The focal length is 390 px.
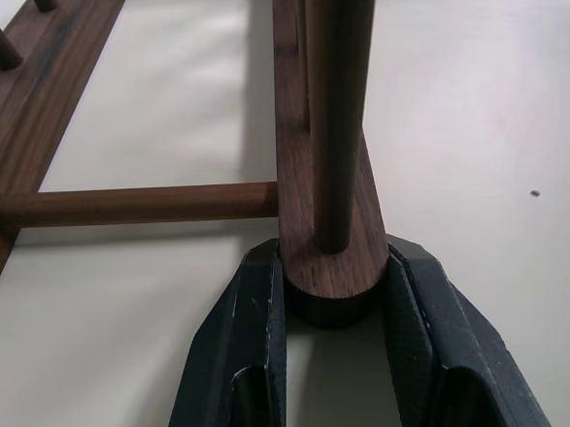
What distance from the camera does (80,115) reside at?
159 millimetres

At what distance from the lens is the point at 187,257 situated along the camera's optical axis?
0.369 ft

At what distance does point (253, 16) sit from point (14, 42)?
0.103 m

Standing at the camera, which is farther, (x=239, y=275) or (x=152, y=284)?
(x=152, y=284)

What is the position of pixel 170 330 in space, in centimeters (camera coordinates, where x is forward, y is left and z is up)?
(10.0, 3.0, -3.0)

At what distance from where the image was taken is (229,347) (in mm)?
63

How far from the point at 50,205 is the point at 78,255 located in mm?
19

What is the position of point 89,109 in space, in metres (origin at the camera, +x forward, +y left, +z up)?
(0.160, 0.081, 0.044)

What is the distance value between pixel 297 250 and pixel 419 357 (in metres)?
0.033

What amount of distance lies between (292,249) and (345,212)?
1.7 centimetres

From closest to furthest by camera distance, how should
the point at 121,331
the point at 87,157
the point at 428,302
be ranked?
the point at 428,302, the point at 121,331, the point at 87,157

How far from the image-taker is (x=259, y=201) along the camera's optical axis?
0.335 ft

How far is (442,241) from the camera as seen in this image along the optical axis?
4.39 inches

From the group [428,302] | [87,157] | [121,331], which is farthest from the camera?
[87,157]

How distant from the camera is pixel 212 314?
0.069 metres

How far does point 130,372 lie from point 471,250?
97 mm

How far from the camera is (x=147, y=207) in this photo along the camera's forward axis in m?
0.104

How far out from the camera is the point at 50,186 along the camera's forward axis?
0.137 m

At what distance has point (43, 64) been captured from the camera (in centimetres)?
14.1

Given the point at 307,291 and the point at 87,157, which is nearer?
the point at 307,291

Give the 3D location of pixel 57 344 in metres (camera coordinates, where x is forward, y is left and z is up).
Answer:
(0.100, 0.059, -0.034)

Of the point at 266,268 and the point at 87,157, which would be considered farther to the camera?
the point at 87,157

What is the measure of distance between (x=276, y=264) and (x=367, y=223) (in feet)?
0.076
